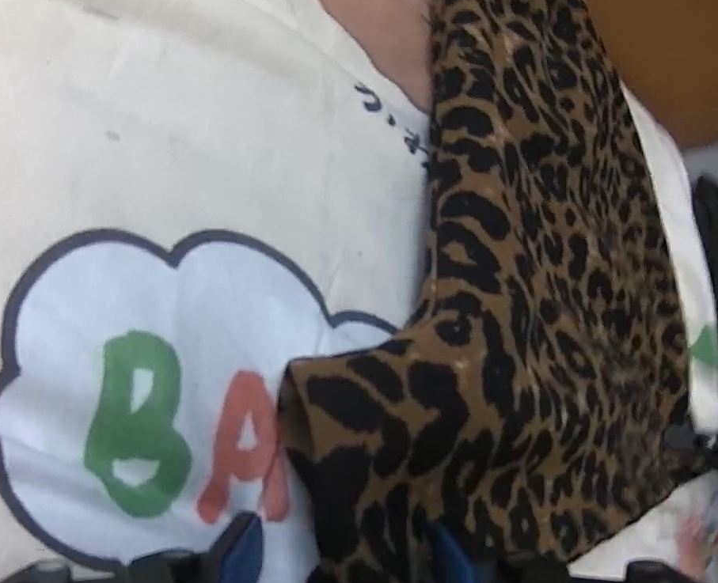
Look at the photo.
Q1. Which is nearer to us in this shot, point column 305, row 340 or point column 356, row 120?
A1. Point column 305, row 340.

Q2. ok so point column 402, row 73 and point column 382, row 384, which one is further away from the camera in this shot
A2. Point column 402, row 73.

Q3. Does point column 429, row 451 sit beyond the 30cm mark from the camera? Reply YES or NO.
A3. NO.

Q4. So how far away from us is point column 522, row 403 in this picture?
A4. 18.6cm.

